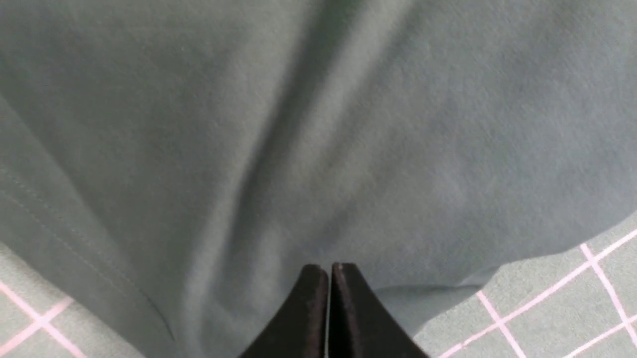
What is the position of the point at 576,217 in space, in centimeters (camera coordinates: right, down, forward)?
(10.4, 1.3, 18.4)

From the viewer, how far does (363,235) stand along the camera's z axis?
177 millimetres

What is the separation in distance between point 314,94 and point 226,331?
3.98 inches

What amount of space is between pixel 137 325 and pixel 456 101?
0.150 m

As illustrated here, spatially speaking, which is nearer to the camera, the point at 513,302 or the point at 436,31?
the point at 436,31

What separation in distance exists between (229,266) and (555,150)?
0.440 ft

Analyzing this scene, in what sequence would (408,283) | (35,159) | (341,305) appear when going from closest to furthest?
(341,305), (35,159), (408,283)

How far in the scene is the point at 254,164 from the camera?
16.4cm

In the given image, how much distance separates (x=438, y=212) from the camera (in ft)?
0.574

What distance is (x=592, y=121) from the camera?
0.566 ft

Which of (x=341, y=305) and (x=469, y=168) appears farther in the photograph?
(x=469, y=168)

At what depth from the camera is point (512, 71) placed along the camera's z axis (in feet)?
0.539

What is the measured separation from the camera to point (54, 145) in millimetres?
155

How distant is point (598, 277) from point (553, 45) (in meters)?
0.102

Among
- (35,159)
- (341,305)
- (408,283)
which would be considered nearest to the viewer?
(341,305)

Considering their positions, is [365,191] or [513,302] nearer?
[365,191]

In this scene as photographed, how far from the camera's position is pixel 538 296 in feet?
0.634

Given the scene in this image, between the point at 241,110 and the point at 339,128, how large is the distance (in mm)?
36

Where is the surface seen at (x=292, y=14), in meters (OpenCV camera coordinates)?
(-0.010, -0.057, 0.151)

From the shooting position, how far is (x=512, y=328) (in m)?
0.197

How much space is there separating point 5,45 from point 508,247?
19.6 cm

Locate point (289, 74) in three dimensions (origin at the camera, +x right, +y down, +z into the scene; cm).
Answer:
(-1.1, -3.9, 15.7)

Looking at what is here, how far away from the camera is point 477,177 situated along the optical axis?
0.174 metres
